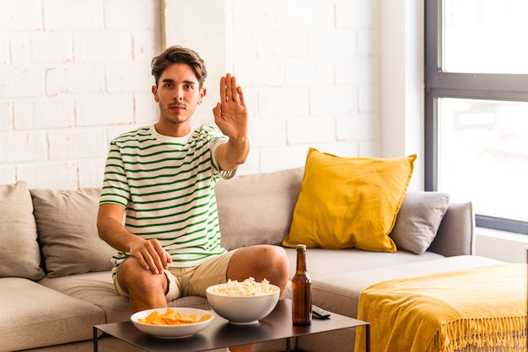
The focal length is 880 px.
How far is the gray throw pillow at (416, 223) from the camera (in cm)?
375.8
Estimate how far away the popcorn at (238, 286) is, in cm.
249.6
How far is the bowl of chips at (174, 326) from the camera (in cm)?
234.8
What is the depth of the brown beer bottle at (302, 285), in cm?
248.0
